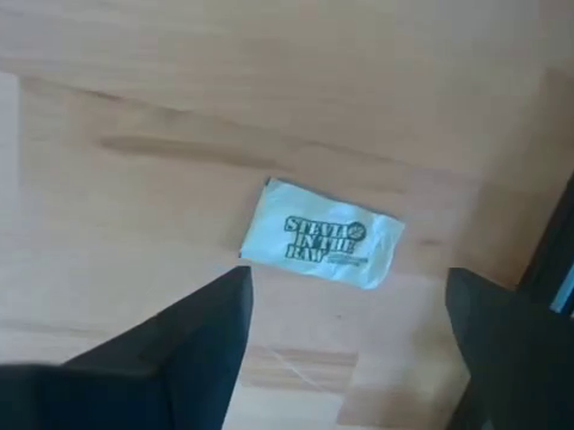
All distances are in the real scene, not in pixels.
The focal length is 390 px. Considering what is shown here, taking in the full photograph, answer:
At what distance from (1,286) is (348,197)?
0.131m

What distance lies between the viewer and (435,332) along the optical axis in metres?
0.164

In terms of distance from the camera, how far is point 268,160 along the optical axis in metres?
0.134

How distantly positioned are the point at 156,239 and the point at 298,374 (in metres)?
0.085

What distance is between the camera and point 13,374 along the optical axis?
0.035 m

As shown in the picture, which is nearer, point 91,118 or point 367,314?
point 91,118

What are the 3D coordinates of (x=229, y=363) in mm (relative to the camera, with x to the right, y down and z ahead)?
(-12, 32, 83)

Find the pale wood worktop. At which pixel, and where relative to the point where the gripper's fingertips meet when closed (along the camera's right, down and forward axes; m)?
[116,109], offset (-0.073, -0.052, 0.018)

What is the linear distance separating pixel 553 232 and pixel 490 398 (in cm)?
9.7

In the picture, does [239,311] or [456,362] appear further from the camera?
[456,362]

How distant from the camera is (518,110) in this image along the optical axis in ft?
0.427

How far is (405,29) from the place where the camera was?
0.118 m

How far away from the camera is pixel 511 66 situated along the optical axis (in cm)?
12.3

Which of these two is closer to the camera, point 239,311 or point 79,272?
point 239,311

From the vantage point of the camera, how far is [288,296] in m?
0.155

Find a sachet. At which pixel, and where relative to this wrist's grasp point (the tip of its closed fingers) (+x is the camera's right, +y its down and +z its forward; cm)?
(321, 250), offset (-0.6, -0.5, 4.1)

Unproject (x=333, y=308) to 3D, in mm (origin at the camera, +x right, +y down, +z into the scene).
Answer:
(19, 39, 158)

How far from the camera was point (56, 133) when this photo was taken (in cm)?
12.8
